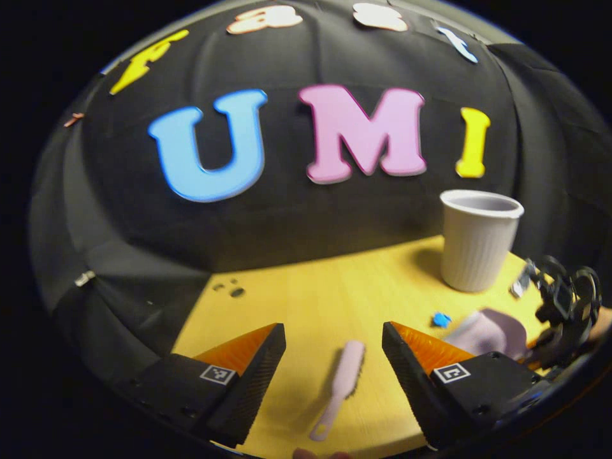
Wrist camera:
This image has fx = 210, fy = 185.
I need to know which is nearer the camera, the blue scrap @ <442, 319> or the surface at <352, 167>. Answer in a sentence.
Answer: In this photo, of the blue scrap @ <442, 319> and the surface at <352, 167>, the one closer to the camera is the blue scrap @ <442, 319>.
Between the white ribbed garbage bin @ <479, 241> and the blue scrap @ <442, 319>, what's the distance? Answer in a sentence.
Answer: The 3D distance between the white ribbed garbage bin @ <479, 241> and the blue scrap @ <442, 319> comes to 8.3 inches.
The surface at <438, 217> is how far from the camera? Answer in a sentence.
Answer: The camera is separated from the surface at <438, 217> by 23.5 inches.
